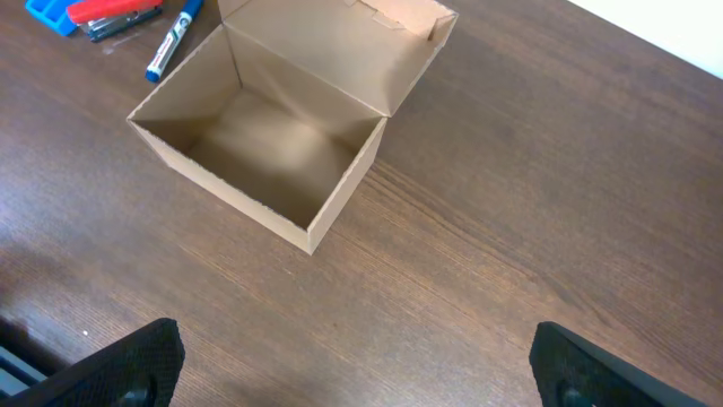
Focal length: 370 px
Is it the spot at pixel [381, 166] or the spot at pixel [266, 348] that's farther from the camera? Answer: The spot at pixel [381, 166]
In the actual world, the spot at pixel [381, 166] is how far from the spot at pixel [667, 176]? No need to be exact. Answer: Around 38 centimeters
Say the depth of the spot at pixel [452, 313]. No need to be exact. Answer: Around 39 centimeters
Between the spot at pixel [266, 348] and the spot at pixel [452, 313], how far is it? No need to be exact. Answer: Around 20 centimeters
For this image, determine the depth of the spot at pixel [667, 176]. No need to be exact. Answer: Around 47 centimeters
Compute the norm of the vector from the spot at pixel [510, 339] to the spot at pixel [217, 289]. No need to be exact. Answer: Around 31 centimeters
